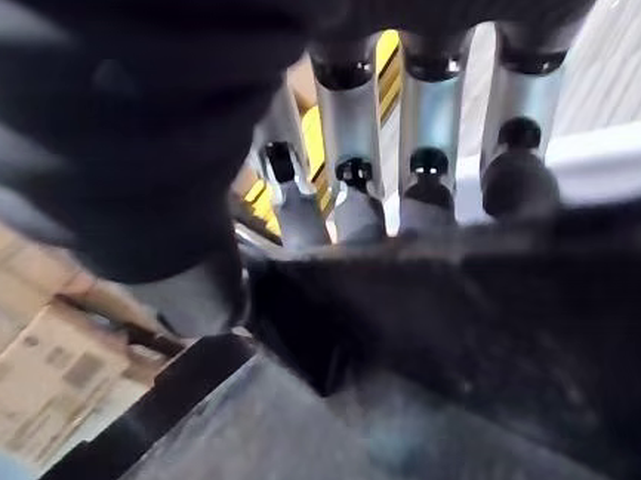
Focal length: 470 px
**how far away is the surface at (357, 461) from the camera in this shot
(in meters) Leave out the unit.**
0.119

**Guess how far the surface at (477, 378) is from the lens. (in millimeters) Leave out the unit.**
90

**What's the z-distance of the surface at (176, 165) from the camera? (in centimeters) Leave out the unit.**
6.6

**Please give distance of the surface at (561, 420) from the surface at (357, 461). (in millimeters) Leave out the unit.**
58

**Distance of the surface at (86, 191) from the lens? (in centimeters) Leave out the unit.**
6.4

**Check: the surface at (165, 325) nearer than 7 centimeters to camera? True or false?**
False.

